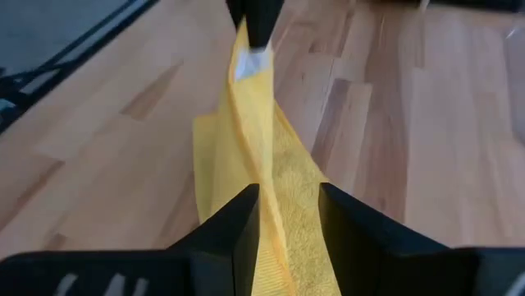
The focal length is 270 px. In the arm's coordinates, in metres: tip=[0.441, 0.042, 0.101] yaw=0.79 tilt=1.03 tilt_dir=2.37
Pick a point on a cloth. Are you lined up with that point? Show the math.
Cloth: at (292, 260)
Where the gripper would land if lowered straight down: (283, 266)
Offset right in the picture ≈ 0.007 m
Offset up in the picture ≈ 0.004 m
Picture right, in the arm's axes = (cos(yaw), sin(yaw)) = (cos(0.79), sin(0.79)) = (0.704, 0.710)
Picture up, in the arm's axes = (-sin(yaw), cos(yaw)) = (-0.710, 0.704)
Move = offset right × picture right + offset up × picture up = 0.007 × (0.704, 0.710) + 0.004 × (-0.710, 0.704) = (0.002, 0.008) m
Target = tip + move = (0.441, 0.042) + (0.002, 0.008) = (0.443, 0.050) m
Distance to move = √(0.002² + 0.008²) = 0.008 m
Lined up (within 0.02 m)? 0.008 < 0.02, so yes
